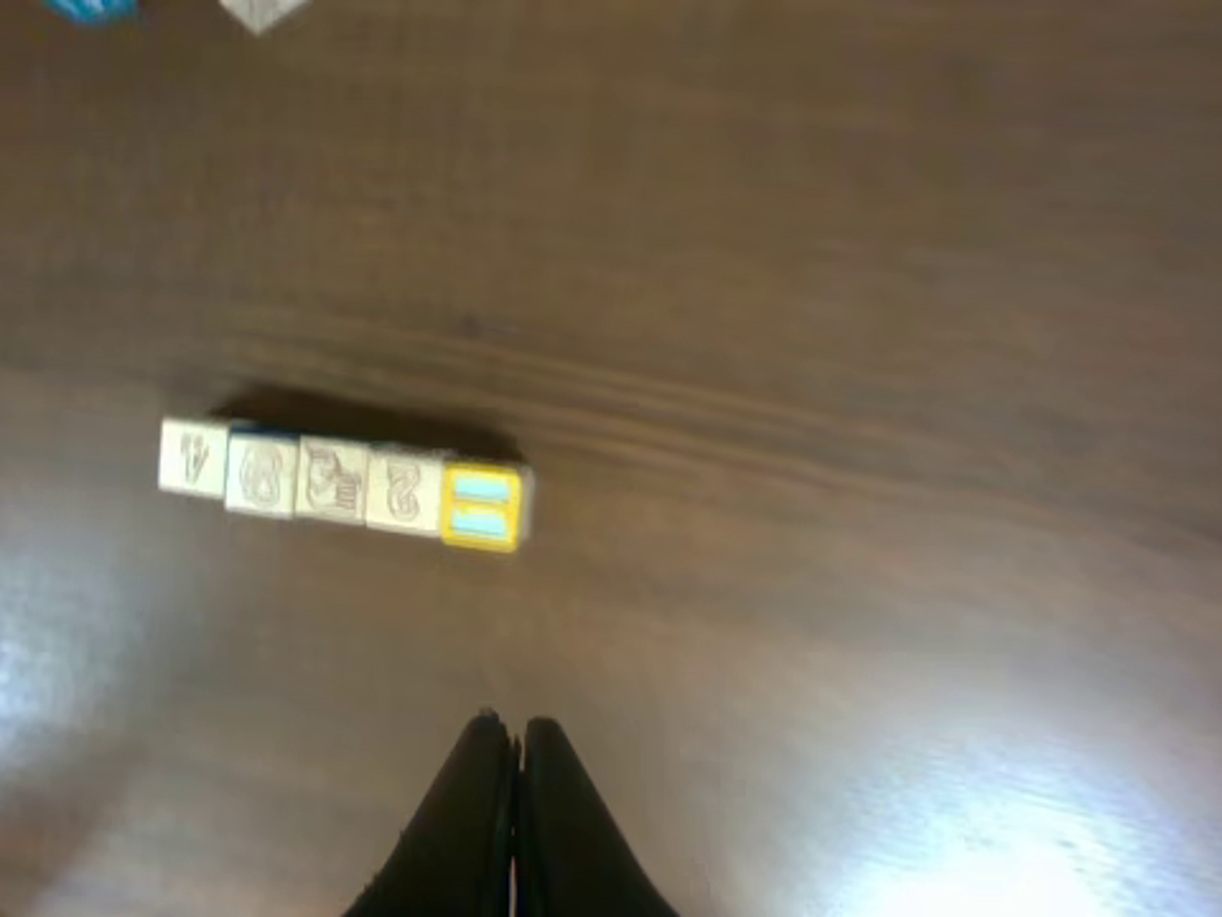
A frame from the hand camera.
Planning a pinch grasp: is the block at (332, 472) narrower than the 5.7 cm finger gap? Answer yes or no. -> yes
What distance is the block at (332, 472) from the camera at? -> 32.6 cm
